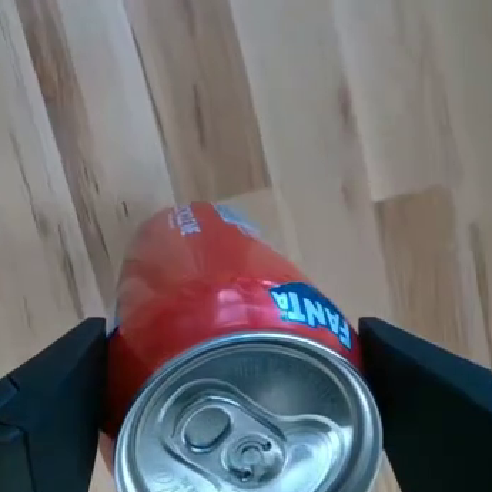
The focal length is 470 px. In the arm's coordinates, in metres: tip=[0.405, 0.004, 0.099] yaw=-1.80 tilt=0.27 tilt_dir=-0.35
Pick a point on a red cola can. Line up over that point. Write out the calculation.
Red cola can: at (243, 421)
Going straight down, the gripper lands at: (246, 339)
Gap right in the picture ≈ -0.003 m
Gap up in the picture ≈ -0.010 m
Picture right, in the arm's axes = (cos(yaw), sin(yaw)) = (cos(-1.80), sin(-1.80)) = (-0.227, -0.974)
Picture up, in the arm's axes = (-sin(yaw), cos(yaw)) = (0.974, -0.227)
Move = gap right * picture right + gap up * picture up = -0.003 * (-0.227, -0.974) + (-0.010) * (0.974, -0.227) = (-0.009, 0.005) m
Goal = tip + move = (0.405, 0.004) + (-0.009, 0.005) = (0.396, 0.009) m
Distance to move = sqrt((-0.009)^2 + 0.005^2) = 0.010 m
Already lined up (within 0.02 m)? 0.010 < 0.02, so yes
